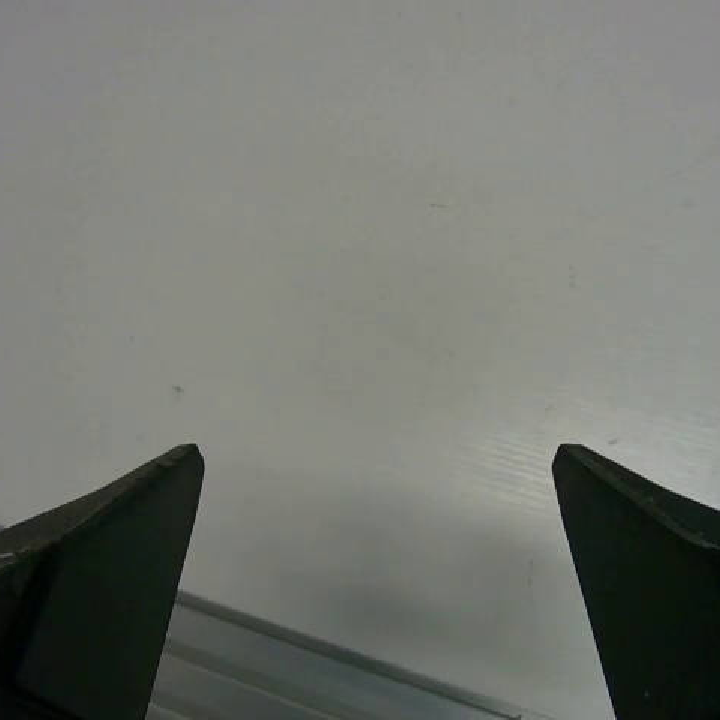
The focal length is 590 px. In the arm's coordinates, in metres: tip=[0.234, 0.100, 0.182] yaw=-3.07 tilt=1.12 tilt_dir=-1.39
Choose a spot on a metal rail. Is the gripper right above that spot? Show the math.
Metal rail: at (273, 666)
Spot straight below the gripper: (454, 493)
Offset right in the picture ~ -0.106 m
Offset up in the picture ~ -0.094 m
Picture right, in the arm's axes = (cos(yaw), sin(yaw)) = (cos(-3.07), sin(-3.07)) = (-0.997, -0.072)
Picture up, in the arm's axes = (-sin(yaw), cos(yaw)) = (0.072, -0.997)
Move = offset right * picture right + offset up * picture up = -0.106 * (-0.997, -0.072) + (-0.094) * (0.072, -0.997) = (0.099, 0.101) m
New position = tip + move = (0.234, 0.100) + (0.099, 0.101) = (0.333, 0.201) m
Length of the move = sqrt(0.099**2 + 0.101**2) = 0.141 m
Lined up (within 0.02 m)? 0.141 >= 0.02, so no
